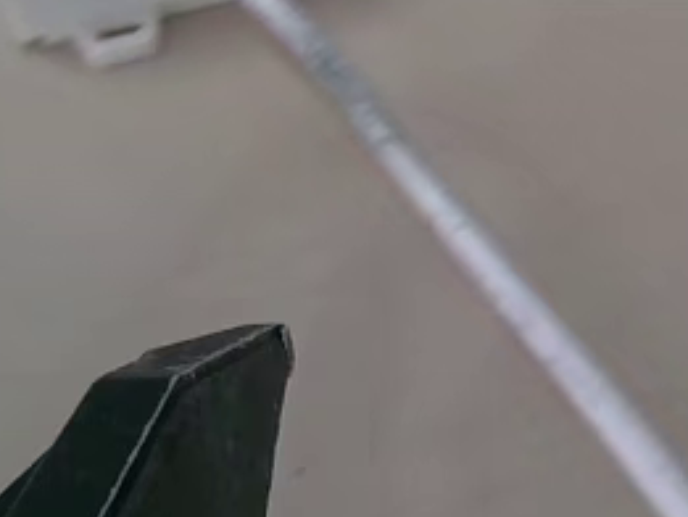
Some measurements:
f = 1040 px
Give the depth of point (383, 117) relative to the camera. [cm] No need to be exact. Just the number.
19
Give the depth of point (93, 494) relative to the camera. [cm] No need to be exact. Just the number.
7
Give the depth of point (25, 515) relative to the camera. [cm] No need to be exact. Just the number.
7
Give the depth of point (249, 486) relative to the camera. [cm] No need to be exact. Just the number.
9
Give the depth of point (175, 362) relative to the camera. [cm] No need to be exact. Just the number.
8
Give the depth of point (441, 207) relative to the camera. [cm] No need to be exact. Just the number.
16
